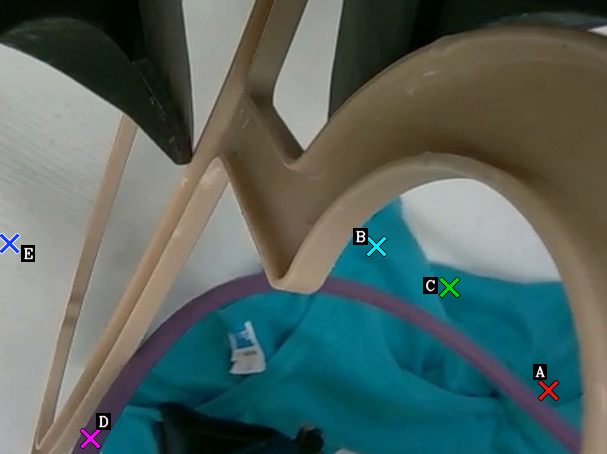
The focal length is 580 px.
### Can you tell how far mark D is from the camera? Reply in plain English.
From the lens, mark D is about 177 mm away.

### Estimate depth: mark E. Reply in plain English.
Mark E appears at a camera distance of 306 mm.

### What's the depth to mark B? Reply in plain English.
The camera's distance to mark B comes out to 351 mm.

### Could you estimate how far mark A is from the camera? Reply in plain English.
Mark A is at a depth of 427 mm.

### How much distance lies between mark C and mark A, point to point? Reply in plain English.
Measured point to point, mark C and mark A are 122 mm apart.

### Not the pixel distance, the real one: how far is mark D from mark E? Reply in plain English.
As the crow flies, mark D to mark E is 172 mm.

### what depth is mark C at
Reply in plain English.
Along the camera's viewing axis, mark C is 378 mm out.

